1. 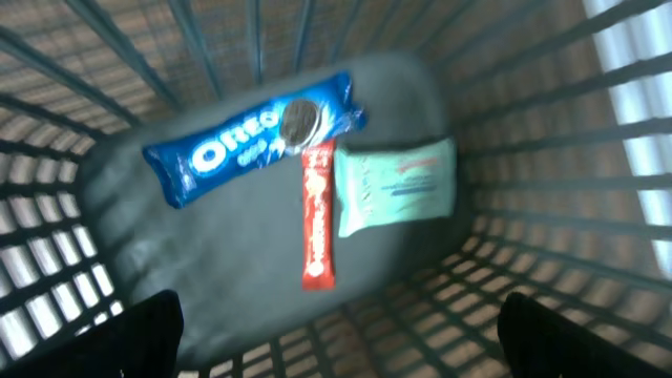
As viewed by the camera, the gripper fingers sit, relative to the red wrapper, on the right.
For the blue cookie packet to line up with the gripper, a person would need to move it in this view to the right.
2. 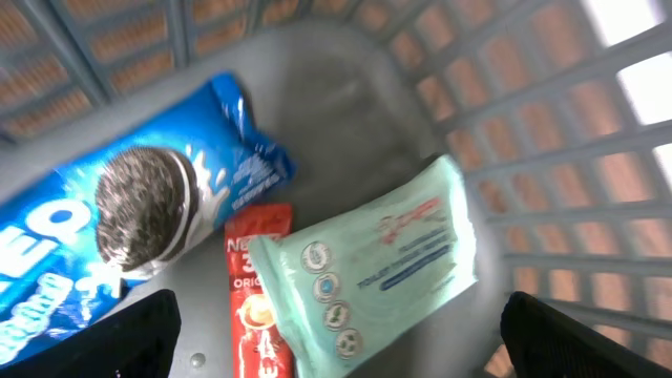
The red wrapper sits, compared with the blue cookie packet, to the right in the photo.
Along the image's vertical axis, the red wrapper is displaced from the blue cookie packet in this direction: down.
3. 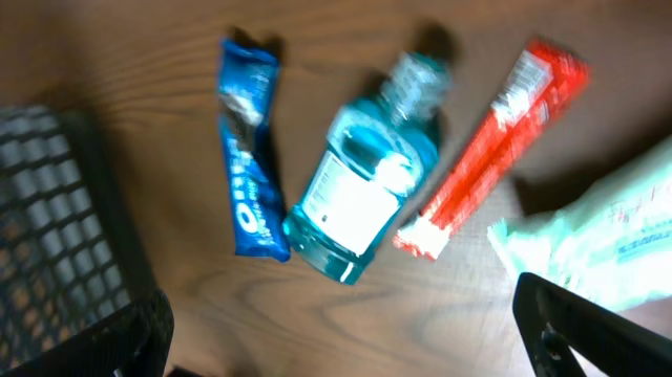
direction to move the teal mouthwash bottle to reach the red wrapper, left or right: right
